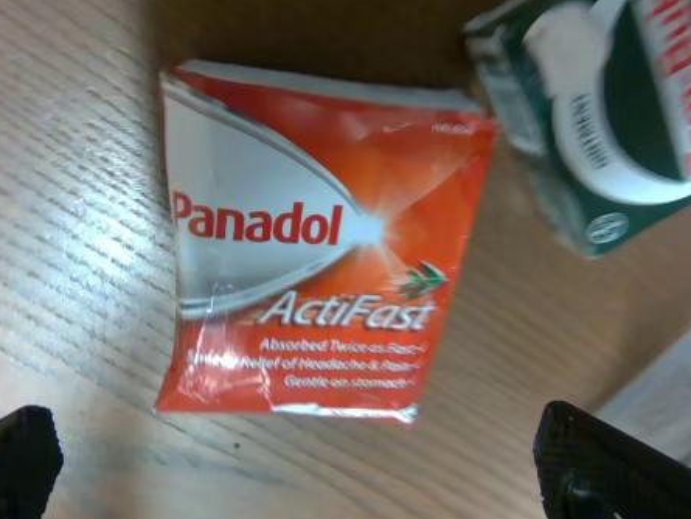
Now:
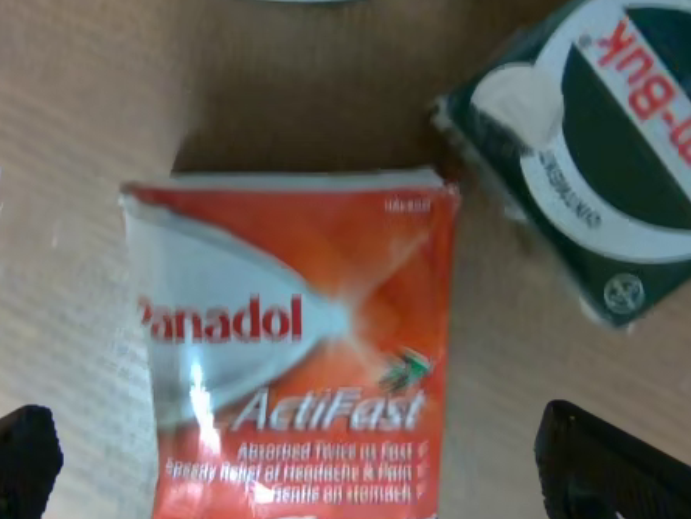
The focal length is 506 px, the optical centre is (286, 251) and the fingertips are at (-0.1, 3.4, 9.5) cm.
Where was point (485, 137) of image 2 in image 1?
[529, 71]
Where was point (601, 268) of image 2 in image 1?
[596, 204]
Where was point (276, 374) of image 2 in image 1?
[307, 276]
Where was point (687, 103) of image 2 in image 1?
out of view
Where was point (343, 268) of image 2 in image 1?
[386, 183]
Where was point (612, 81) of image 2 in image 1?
[654, 35]
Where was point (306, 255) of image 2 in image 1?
[351, 167]
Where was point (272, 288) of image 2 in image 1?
[318, 195]
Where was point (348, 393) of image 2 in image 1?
[369, 298]
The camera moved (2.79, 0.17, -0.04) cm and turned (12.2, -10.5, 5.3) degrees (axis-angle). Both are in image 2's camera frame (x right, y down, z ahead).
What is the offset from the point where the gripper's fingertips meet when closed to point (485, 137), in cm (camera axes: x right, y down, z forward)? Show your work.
Match in image 1: (529, 71)
Lens distortion: small
Corrected for the turn = (529, 71) rotated by (-12.2, 10.5, -5.3) degrees = (622, 146)
Disparity in x = 622 - 485 = 137 px
Pixels from centre = 622 - 286 = 336 px
Depth = (focal length · move right - pixels from centre · move ahead) / disparity = (506 · 2.79 - 336 · (-0.04)) / 137 = (1411.74 - (-13.44)) / 137 = 1425.18 / 137 = 10.4 cm
Right of the camera = (x - centre x) · depth / focal length = (485 - 286) · 10.4 / 506 = 4.1 cm
Down from the camera = (y - centre y) · depth / focal length = (137 - 251) · 10.4 / 506 = -2.3 cm
From the fingertips = (right, down, depth) - fingertips = (4.1, -2.3, 10.4) - (-0.1, 3.4, 9.5) = (4.2, -5.7, 0.9) cm
Is that point where the fingertips would close? no
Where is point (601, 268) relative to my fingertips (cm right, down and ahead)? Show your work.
Match in image 1: (596, 204)
Lens distortion: small
Corrected for the turn = (596, 204) rotated by (-12.2, 10.5, -5.3) degrees = (738, 276)
Disparity in x = 738 - 601 = 137 px
Pixels from centre = 738 - 286 = 452 px
Depth = (focal length · move right - pixels from centre · move ahead) / disparity = (506 · 2.79 - 452 · (-0.04)) / 137 = (1411.74 - (-18.08)) / 137 = 1429.82 / 137 = 10.4 cm
Right of the camera = (x - centre x) · depth / focal length = (601 - 286) · 10.4 / 506 = 6.5 cm
Down from the camera = (y - centre y) · depth / focal length = (268 - 251) · 10.4 / 506 = 0.3 cm
From the fingertips = (right, down, depth) - fingertips = (6.5, 0.3, 10.4) - (-0.1, 3.4, 9.5) = (6.6, -3.1, 0.9) cm
Is that point where the fingertips would close? no
